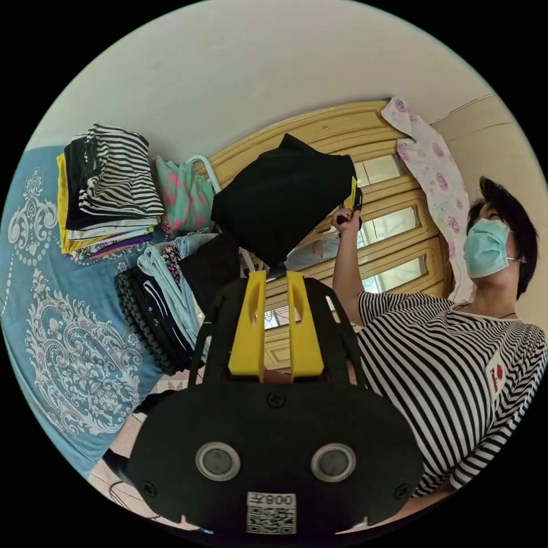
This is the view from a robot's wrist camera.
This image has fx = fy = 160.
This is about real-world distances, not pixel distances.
Checking: how far is the spot at pixel (412, 254) from the spot at pixel (387, 263)? No need to be exact.
24 centimeters.
Checking: how far is the spot at pixel (311, 359) from the spot at pixel (178, 245)? No need to be exact.
50 centimeters.
Checking: how far is the spot at pixel (183, 220) from the spot at pixel (178, 367)? No need to be exact.
65 centimeters.
Is it the spot at pixel (212, 292) or the spot at pixel (412, 254) that's closer to the camera?
The spot at pixel (212, 292).
In this picture, how far from the camera is the spot at pixel (183, 220)? No need to be exact.
66 centimeters.
